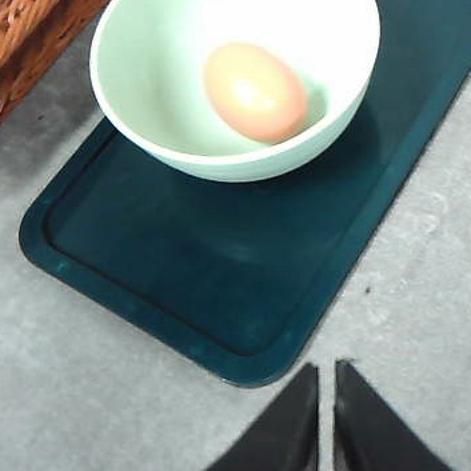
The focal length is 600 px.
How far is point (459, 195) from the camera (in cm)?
30.3
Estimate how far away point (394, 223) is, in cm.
30.1
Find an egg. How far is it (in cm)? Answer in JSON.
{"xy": [255, 91], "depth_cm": 28.9}
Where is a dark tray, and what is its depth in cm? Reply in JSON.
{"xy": [228, 271], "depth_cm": 29.6}
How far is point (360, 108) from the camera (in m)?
0.33
